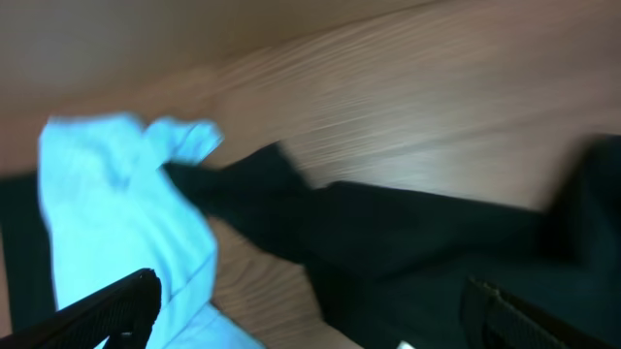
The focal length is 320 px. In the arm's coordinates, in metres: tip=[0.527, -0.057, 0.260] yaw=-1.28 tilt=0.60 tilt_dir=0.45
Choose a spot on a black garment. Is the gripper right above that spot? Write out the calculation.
Black garment: at (389, 245)
Going straight down, the gripper lands at: (335, 236)
Gap right in the picture ≈ 0.059 m
Gap up in the picture ≈ -0.009 m
Picture right, in the arm's axes = (cos(yaw), sin(yaw)) = (cos(-1.28), sin(-1.28)) = (0.287, -0.958)
Picture up, in the arm's axes = (-sin(yaw), cos(yaw)) = (0.958, 0.287)
Move = gap right × picture right + gap up × picture up = 0.059 × (0.287, -0.958) + (-0.009) × (0.958, 0.287) = (0.008, -0.059) m
New position = tip + move = (0.527, -0.057) + (0.008, -0.059) = (0.535, -0.116) m
Length of the move = √(0.008² + (-0.059)²) = 0.060 m
Lined up (within 0.02 m)? 0.060 ≥ 0.02, so no
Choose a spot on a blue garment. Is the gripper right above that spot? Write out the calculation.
Blue garment: at (126, 227)
Going straight down, the gripper lands at: (335, 236)
Gap right in the picture ≈ -0.244 m
Gap up in the picture ≈ 0.006 m
Picture right, in the arm's axes = (cos(yaw), sin(yaw)) = (cos(-1.28), sin(-1.28)) = (0.287, -0.958)
Picture up, in the arm's axes = (-sin(yaw), cos(yaw)) = (0.958, 0.287)
Move = gap right × picture right + gap up × picture up = -0.244 × (0.287, -0.958) + 0.006 × (0.958, 0.287) = (-0.064, 0.235) m
New position = tip + move = (0.527, -0.057) + (-0.064, 0.235) = (0.463, 0.178) m
Length of the move = √((-0.064)² + 0.235²) = 0.244 m
Lined up (within 0.02 m)? 0.244 ≥ 0.02, so no
